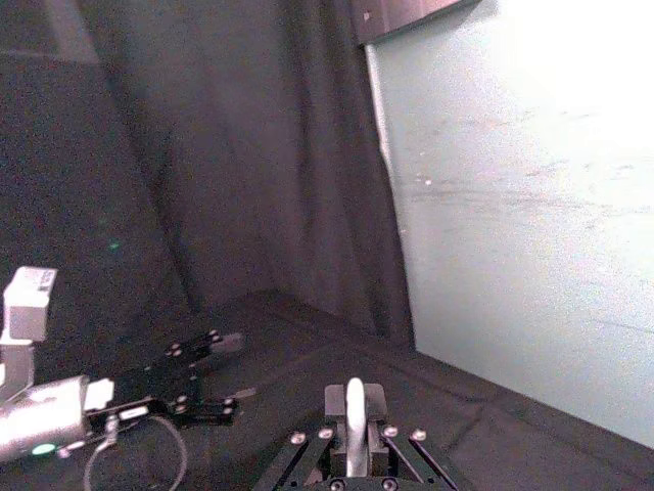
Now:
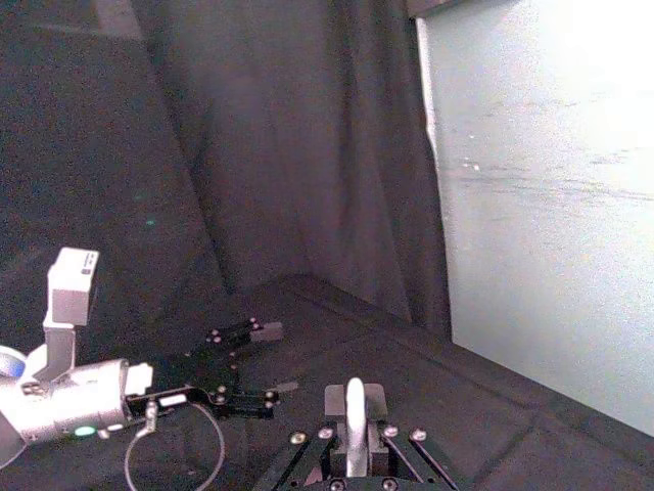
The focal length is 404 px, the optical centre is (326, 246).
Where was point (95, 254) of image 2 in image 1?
[53, 272]
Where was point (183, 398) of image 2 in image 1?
[144, 410]
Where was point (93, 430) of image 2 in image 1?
[52, 447]
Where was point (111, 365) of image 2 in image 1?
[71, 382]
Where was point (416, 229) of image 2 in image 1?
[375, 242]
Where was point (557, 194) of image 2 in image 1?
[500, 205]
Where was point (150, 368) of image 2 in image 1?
[111, 383]
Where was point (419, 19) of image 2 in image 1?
[368, 46]
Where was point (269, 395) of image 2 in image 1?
[227, 402]
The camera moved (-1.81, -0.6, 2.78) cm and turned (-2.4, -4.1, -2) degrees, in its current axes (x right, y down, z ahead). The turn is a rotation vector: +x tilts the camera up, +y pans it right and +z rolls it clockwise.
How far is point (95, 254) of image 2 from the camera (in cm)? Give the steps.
In image 1: (53, 272)
Lens distortion: small
Without the rotation = (53, 272) rotated by (2.4, 4.1, 2) degrees = (93, 246)
Parallax in y = 246 - 254 = -8 px, too small to triangulate
Depth ≈ 29.3 cm
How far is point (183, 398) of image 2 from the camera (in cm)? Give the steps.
In image 1: (144, 410)
Lens distortion: small
Without the rotation = (144, 410) rotated by (2.4, 4.1, 2) degrees = (175, 381)
Parallax in y = 381 - 398 = -17 px
Pixels from centre = 381 - 246 = 135 px
Depth = (focal length · move down - pixels from centre · move ahead) / parallax = (404 · (-0.6) - 135 · 2.78) / (-17) = (-242.4 - 375.3) / (-17) = -617.7 / (-17) = 36.3 cm
